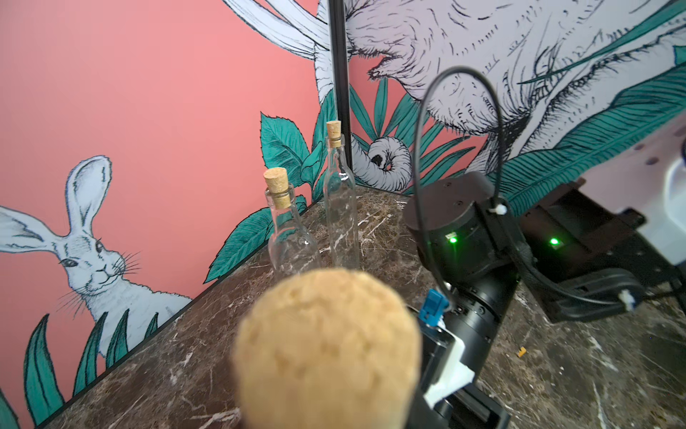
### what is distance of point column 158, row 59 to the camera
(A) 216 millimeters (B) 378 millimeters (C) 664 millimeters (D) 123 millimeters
(B) 378 millimeters

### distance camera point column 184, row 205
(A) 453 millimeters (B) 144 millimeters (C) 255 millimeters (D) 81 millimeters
(A) 453 millimeters

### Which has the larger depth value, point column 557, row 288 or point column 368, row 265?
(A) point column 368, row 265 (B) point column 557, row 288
(A) point column 368, row 265

